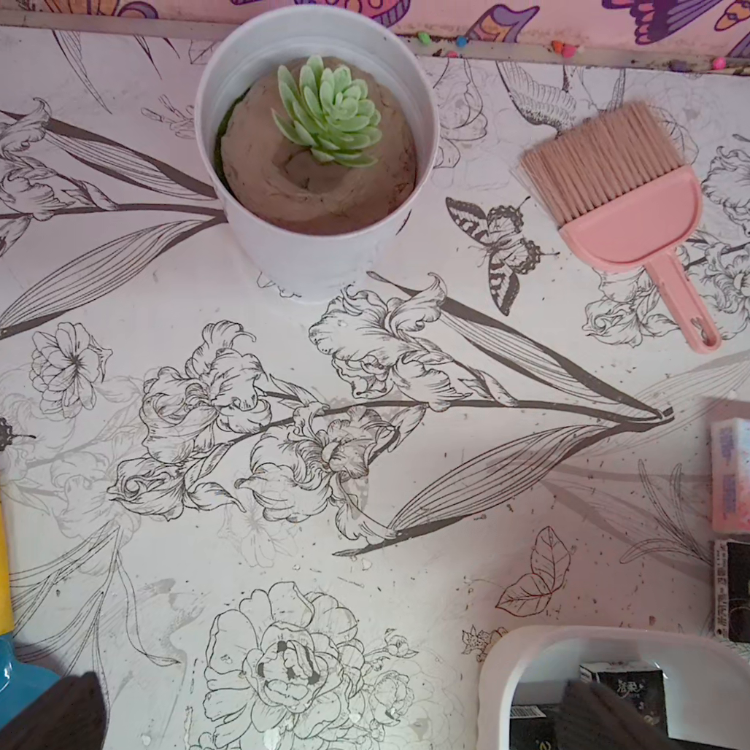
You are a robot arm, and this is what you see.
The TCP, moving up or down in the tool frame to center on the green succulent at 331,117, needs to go 11 centimeters up.
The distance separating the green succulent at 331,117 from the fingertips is 25 centimeters.
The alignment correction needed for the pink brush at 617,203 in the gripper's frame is 22 centimeters to the right and 6 centimeters up.
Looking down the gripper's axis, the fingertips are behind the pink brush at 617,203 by 36 centimeters.
